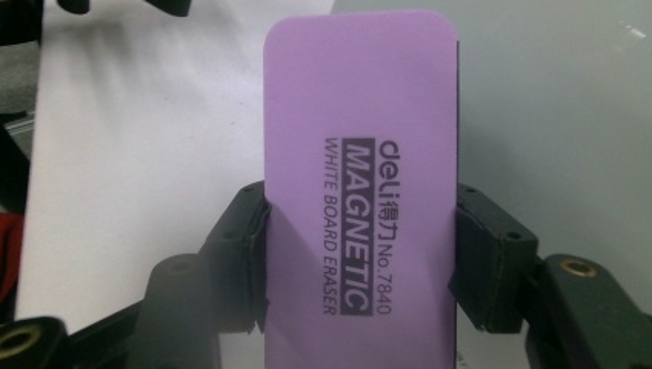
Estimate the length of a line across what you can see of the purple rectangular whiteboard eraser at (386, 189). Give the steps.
Real span ≈ 4.8 cm
Endpoints: (266, 189), (454, 189)
Span in pixels = 454 - 266 = 188 px
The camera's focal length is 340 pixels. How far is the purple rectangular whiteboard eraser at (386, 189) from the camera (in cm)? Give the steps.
Distance = focal length × real span / span in pixels = 340 × 4.8 / 188 = 8.7 cm
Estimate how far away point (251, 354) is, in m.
0.163
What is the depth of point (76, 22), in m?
0.310
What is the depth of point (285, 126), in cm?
8.8
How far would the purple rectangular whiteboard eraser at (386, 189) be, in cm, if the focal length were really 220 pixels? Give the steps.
Distance = focal length × real span / span in pixels = 220 × 4.8 / 188 = 5.6 cm
